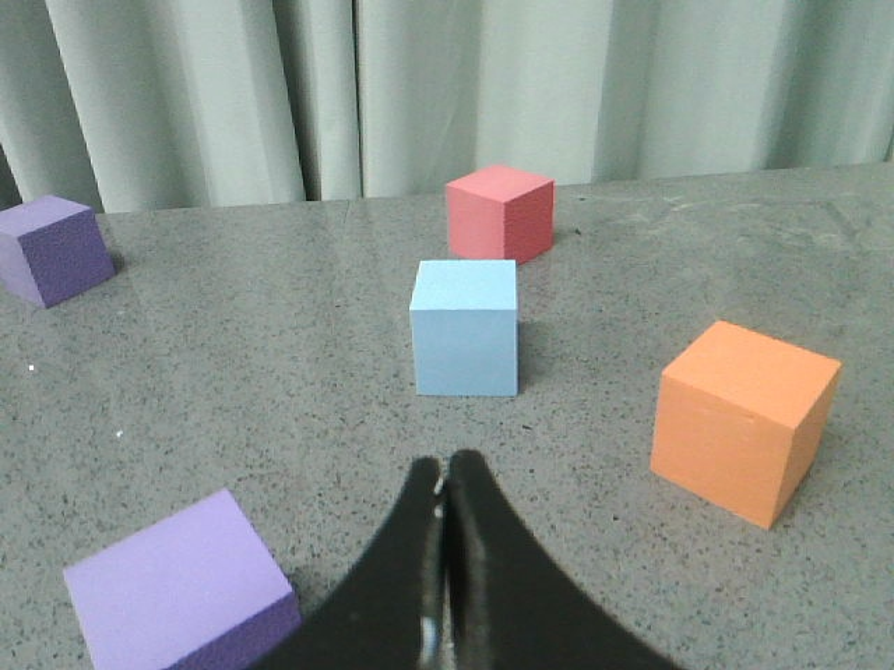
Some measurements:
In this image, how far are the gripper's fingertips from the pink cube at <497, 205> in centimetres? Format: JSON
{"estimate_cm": 41.4}

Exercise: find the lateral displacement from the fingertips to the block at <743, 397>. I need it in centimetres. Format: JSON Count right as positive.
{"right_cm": 12.7}

